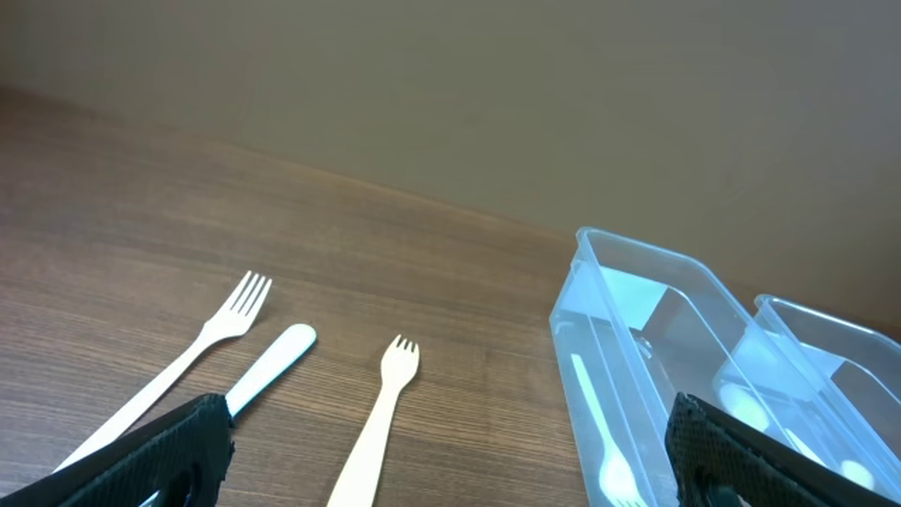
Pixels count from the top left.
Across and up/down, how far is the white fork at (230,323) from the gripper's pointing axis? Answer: The gripper should go 6.3 in to the left and 4.6 in down.
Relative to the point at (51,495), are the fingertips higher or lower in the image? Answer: In the image, the fingertips appear higher than the point at (51,495).
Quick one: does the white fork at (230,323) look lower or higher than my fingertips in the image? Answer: In the image, the white fork at (230,323) appears higher than the fingertips.
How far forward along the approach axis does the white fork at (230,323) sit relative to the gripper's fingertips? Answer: 8.0 in.
